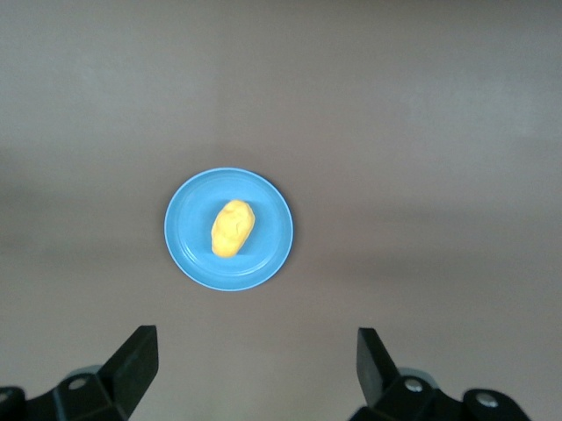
Operator: I'd like the distance from the camera to the potato at pixel 232,230.
[A] 0.234 meters
[B] 1.013 meters
[C] 2.107 meters
[D] 0.487 meters
Robot: [D] 0.487 meters
Operator: Depth estimate for the point at 428,403, please.
[A] 0.261 meters
[B] 0.430 meters
[C] 0.159 meters
[D] 0.096 meters
Robot: [D] 0.096 meters
Operator: Q: distance between the point at 233,243 and the potato at pixel 232,230?
[A] 0.088 meters
[B] 0.053 meters
[C] 0.032 meters
[D] 0.020 meters
Robot: [D] 0.020 meters
Operator: Can you estimate how far the point at 392,180 is from the point at 28,117?
[A] 1.117 meters
[B] 0.289 meters
[C] 2.196 meters
[D] 0.568 meters
Robot: [D] 0.568 meters
